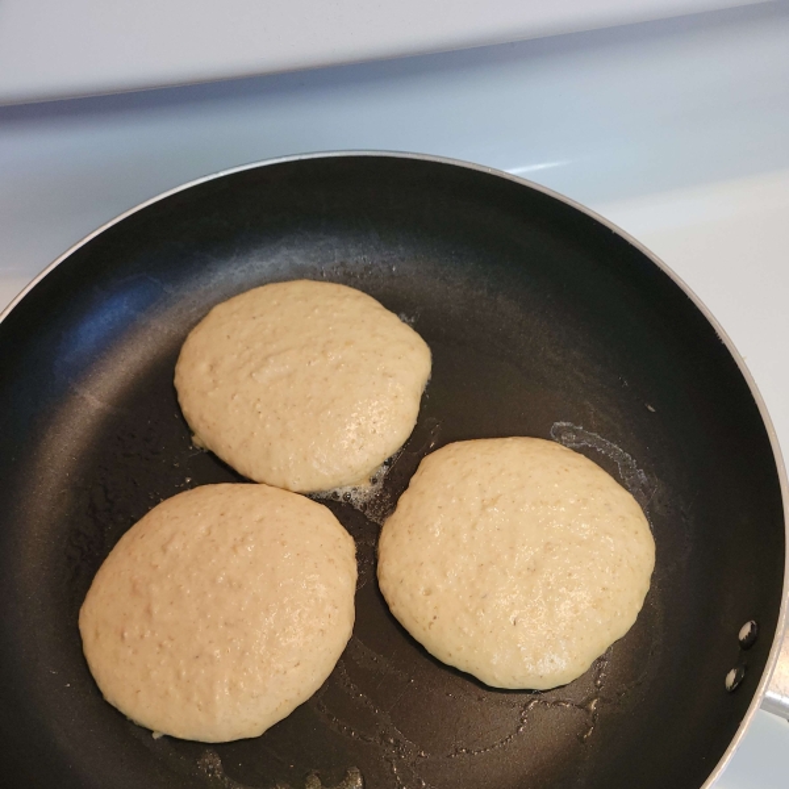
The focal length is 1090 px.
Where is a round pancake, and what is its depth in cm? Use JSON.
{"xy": [221, 610], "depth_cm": 39.7}
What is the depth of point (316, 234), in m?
0.471
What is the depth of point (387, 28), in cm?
39.6
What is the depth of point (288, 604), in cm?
40.0
